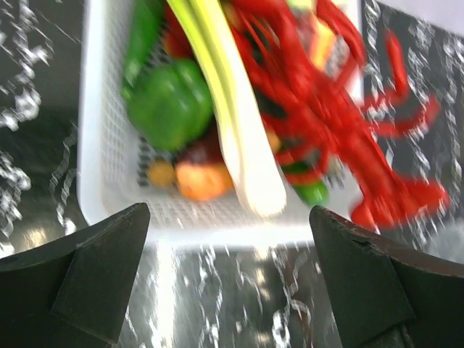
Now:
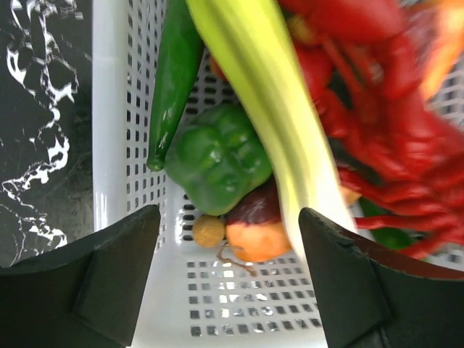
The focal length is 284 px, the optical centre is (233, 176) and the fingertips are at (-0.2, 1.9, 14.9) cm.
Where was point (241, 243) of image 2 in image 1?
[189, 183]
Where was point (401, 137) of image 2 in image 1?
[293, 73]
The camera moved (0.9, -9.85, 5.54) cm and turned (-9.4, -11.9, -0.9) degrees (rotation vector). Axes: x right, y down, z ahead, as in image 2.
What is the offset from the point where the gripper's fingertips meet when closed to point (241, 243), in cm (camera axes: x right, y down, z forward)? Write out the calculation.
Same point in image 1: (189, 183)
Lens distortion: small
With the camera's turn undone = (189, 183) rotated by (9.4, 11.9, 0.9) degrees = (249, 136)
Disparity in y = 136 - 243 = -107 px
Pixels from centre = 136 - 176 = -40 px
Depth = (focal length · move down - pixels from centre · move ahead) / disparity = (284 · (-9.85) - (-40) · 5.54) / (-107) = (-2797.4 - (-221.6)) / (-107) = -2575.8 / (-107) = 24.1 cm
Right of the camera = (x - centre x) · depth / focal length = (241 - 233) · 24.1 / 284 = 0.7 cm
Down from the camera = (y - centre y) · depth / focal length = (243 - 176) · 24.1 / 284 = 5.7 cm
Offset = (right, down, depth) - fingertips = (0.7, 5.7, 24.1) - (-0.2, 1.9, 14.9) = (0.9, 3.8, 9.2) cm
Is that point where the fingertips would close? no
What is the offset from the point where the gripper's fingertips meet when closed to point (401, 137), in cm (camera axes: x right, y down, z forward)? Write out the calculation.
Same point in image 1: (293, 73)
Lens distortion: small
With the camera's turn undone = (293, 73) rotated by (9.4, 11.9, 0.9) degrees = (369, 8)
Disparity in y = 8 - 137 = -129 px
Pixels from centre = 8 - 176 = -168 px
Depth = (focal length · move down - pixels from centre · move ahead) / disparity = (284 · (-9.85) - (-168) · 5.54) / (-129) = (-2797.4 - (-930.72)) / (-129) = -1866.68 / (-129) = 14.5 cm
Right of the camera = (x - centre x) · depth / focal length = (401 - 233) · 14.5 / 284 = 8.6 cm
Down from the camera = (y - centre y) · depth / focal length = (137 - 176) · 14.5 / 284 = -2.0 cm
Offset = (right, down, depth) - fingertips = (8.6, -2.0, 14.5) - (-0.2, 1.9, 14.9) = (8.8, -3.9, -0.4) cm
Is that point where the fingertips would close? no
